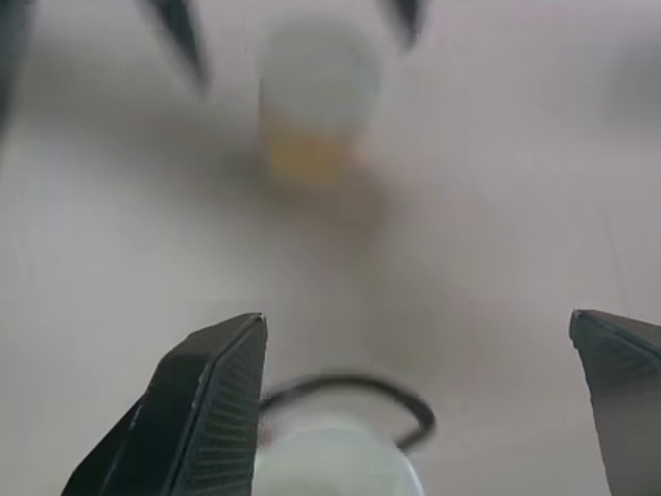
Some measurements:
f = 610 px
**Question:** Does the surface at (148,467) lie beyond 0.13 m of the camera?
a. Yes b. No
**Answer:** b

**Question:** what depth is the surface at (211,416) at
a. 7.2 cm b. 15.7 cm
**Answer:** a

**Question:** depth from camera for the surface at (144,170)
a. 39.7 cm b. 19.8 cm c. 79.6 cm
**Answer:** a

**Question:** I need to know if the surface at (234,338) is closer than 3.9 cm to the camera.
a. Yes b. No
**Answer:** b

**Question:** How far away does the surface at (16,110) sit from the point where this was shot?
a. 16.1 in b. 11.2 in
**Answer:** a

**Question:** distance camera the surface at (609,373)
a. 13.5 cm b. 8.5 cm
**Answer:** b

